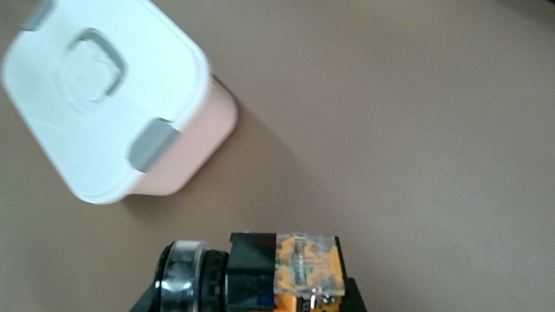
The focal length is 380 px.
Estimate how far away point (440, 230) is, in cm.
45.3
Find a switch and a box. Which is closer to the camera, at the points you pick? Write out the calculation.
Switch: at (282, 297), depth ~ 12.3 cm
Box: at (107, 119), depth ~ 46.7 cm
Depths: 12.3 < 46.7
Answer: switch
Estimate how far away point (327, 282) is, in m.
0.123
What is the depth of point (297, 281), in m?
0.123
